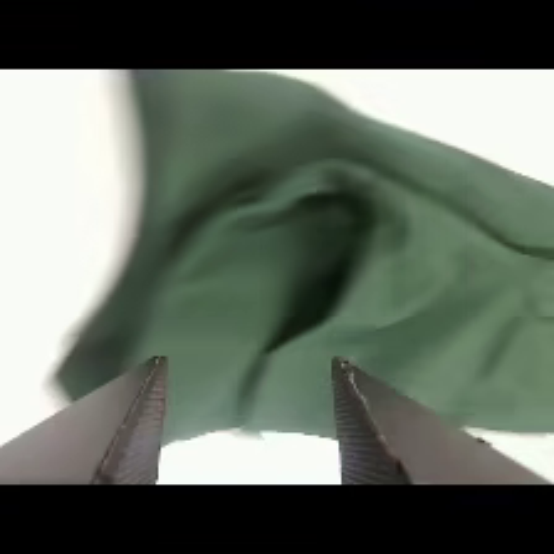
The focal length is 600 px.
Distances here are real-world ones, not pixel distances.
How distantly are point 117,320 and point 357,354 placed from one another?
148 millimetres

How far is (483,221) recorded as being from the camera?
1.149 ft

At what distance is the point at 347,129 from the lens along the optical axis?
0.285 meters

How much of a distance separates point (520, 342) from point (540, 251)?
66mm

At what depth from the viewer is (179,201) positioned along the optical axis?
26.5 cm

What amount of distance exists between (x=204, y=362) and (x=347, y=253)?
9.5 cm

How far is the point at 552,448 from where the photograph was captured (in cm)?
47.6

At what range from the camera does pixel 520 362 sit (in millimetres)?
415

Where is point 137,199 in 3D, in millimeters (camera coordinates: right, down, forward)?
(-52, -38, 257)

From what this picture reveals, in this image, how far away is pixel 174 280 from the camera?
0.918ft

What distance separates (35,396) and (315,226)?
0.158 metres

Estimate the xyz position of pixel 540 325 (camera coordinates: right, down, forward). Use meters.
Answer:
(0.194, 0.027, 0.409)

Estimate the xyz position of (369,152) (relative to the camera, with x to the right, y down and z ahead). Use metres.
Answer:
(0.055, -0.067, 0.295)

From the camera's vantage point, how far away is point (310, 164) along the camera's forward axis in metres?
0.281

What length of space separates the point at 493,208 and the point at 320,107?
137mm

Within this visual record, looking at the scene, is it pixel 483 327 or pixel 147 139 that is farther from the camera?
pixel 483 327

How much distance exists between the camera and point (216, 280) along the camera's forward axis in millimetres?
291

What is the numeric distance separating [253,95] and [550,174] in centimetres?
20.7

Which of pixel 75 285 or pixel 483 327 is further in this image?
pixel 483 327

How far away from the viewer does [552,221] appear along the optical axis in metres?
0.374

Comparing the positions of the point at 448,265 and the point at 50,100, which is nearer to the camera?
the point at 50,100
